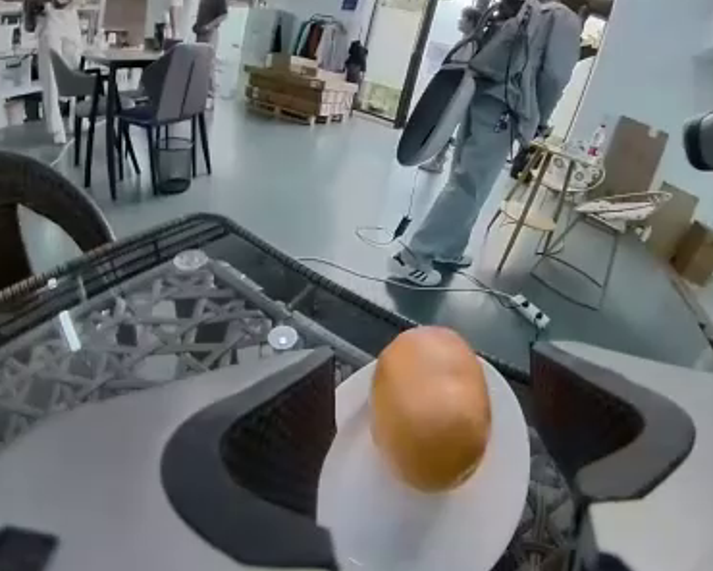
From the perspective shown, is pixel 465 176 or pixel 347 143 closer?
pixel 465 176

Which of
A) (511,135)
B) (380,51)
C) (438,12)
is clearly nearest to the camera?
(511,135)

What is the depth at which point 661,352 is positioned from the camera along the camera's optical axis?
1077mm

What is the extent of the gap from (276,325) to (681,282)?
3368mm

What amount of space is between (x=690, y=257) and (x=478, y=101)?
10.755 feet

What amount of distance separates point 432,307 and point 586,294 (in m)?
1.052

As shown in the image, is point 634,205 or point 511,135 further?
point 634,205

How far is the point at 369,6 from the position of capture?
3130 millimetres

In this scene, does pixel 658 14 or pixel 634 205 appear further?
pixel 658 14

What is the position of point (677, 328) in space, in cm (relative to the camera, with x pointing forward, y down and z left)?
(122.5, 44.3, -199.5)

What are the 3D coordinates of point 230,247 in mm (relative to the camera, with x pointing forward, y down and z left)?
(312, -35, 134)

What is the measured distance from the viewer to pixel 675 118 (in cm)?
172.7

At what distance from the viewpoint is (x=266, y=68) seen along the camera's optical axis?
3091 millimetres

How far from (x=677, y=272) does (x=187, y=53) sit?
169.26 inches

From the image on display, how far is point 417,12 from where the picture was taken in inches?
117.79

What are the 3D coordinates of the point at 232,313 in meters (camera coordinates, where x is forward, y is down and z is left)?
(0.250, 0.025, 0.103)

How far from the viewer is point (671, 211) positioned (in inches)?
80.41

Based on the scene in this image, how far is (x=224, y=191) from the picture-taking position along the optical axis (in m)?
1.690

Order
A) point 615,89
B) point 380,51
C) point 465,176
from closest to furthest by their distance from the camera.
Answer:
1. point 465,176
2. point 615,89
3. point 380,51

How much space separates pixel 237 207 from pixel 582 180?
2.263 meters

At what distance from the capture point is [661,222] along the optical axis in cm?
216.1

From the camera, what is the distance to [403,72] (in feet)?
11.766

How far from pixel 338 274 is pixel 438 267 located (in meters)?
0.520
